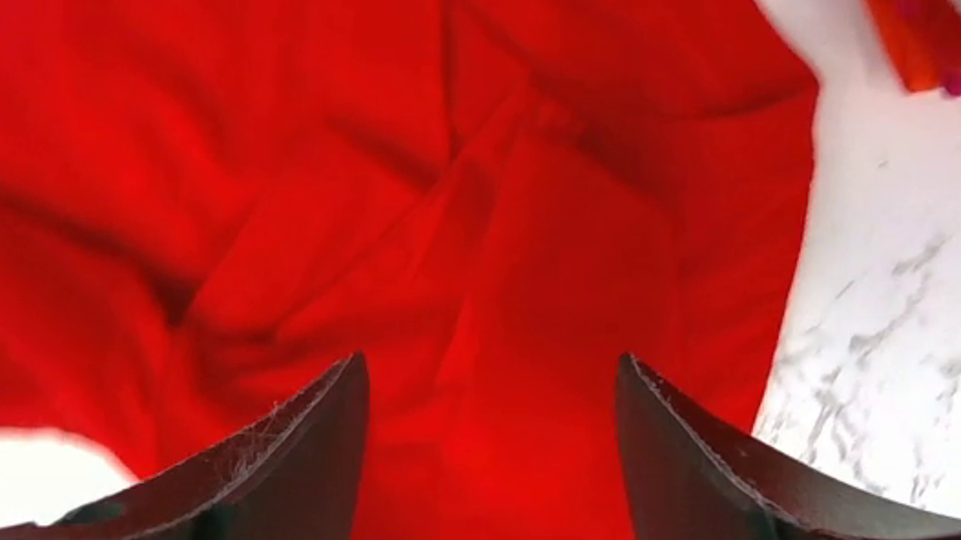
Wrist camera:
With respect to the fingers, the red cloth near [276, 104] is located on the left.
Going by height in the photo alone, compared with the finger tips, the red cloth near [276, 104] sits higher.
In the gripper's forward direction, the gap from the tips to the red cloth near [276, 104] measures 3.9 inches.
